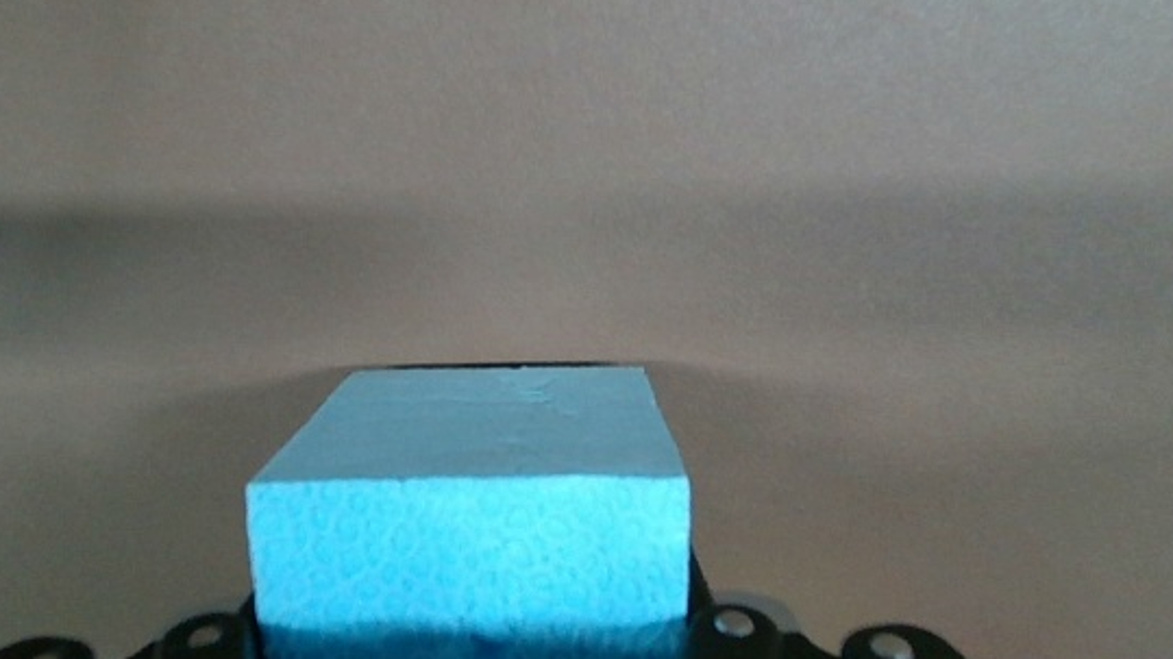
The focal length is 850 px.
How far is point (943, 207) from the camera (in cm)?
17.8
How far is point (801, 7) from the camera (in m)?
0.17
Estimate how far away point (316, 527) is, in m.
0.11
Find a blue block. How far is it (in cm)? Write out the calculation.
Location: (468, 533)
Edge pixels: (251, 560), (686, 560)
Size in the image = 686 - 251 = 435 px
Actual size ≈ 5.7 cm
Depth = focal length * actual size / size in the image = 850 * 5.7 / 435 = 11.1 cm
